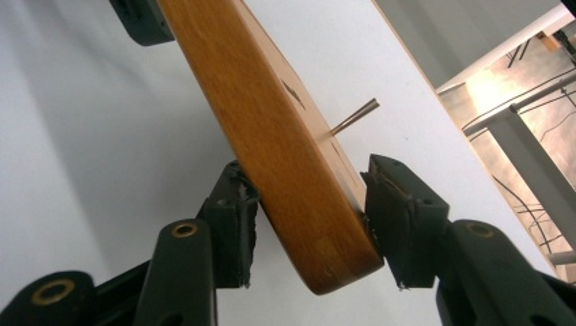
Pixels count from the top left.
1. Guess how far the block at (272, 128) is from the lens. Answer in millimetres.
Close to 79 mm.
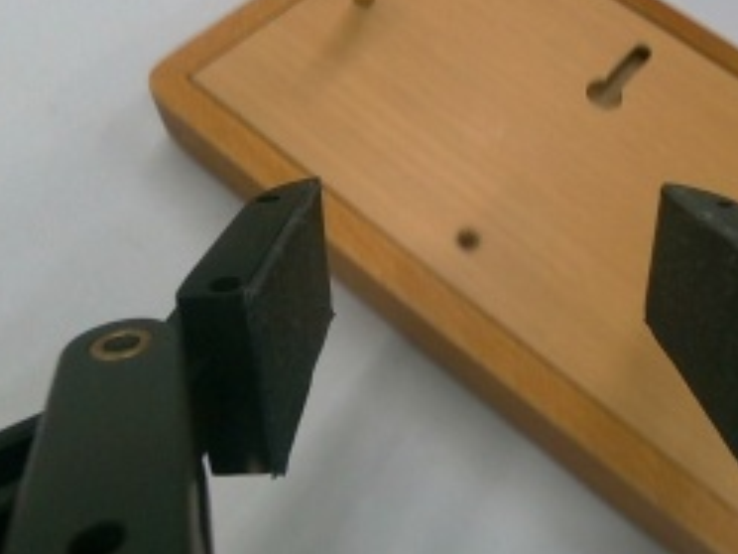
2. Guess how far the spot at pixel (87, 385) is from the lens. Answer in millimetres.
Close to 68 mm.
